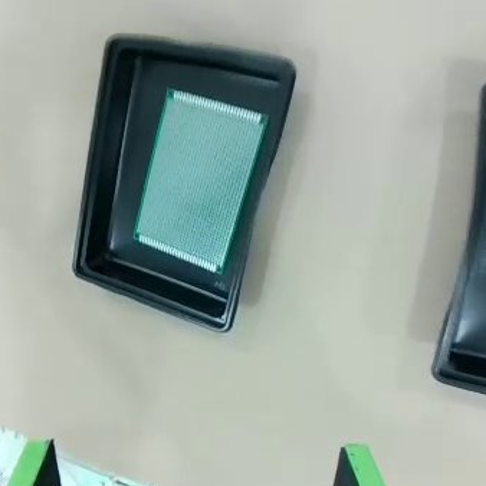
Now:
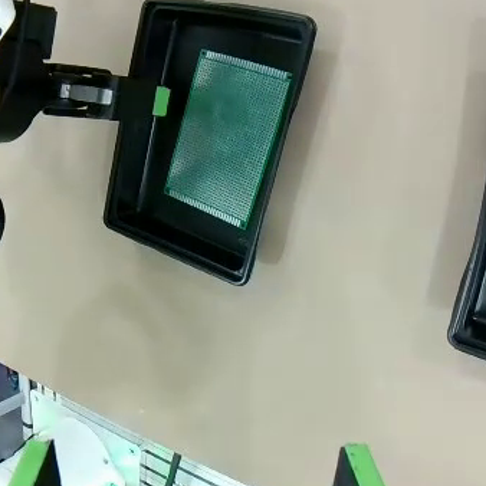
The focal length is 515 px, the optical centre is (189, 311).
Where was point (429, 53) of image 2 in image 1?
[407, 95]
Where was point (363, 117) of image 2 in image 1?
[341, 160]
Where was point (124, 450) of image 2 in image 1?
[94, 483]
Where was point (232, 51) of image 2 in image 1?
[201, 91]
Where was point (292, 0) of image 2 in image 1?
[268, 41]
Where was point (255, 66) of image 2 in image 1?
[226, 108]
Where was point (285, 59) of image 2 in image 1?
[258, 101]
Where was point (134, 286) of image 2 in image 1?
[106, 333]
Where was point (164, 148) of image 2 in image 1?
[133, 194]
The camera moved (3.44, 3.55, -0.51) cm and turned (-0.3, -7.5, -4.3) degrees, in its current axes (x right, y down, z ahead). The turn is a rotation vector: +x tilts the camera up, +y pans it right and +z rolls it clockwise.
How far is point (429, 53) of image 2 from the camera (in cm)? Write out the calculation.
Match in image 1: (407, 95)
Lens distortion: too large to triangulate
Depth: about 27.1 cm
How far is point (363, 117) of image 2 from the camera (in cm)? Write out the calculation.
Match in image 1: (341, 160)
Lens distortion: too large to triangulate
Depth: about 30.8 cm
